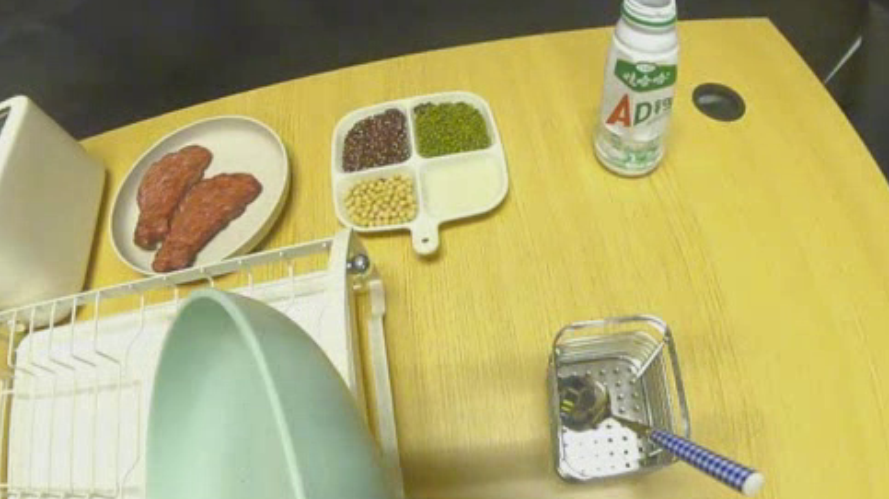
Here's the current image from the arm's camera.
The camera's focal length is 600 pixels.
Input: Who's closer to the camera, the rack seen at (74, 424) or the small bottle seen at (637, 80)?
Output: small bottle
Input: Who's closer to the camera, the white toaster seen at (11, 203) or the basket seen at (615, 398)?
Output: basket
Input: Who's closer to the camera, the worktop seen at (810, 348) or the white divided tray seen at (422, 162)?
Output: worktop
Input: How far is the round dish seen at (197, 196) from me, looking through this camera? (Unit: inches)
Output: 22.6
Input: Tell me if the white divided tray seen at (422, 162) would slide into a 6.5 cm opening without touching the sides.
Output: no
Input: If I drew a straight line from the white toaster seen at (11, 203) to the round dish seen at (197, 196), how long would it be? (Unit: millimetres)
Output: 187
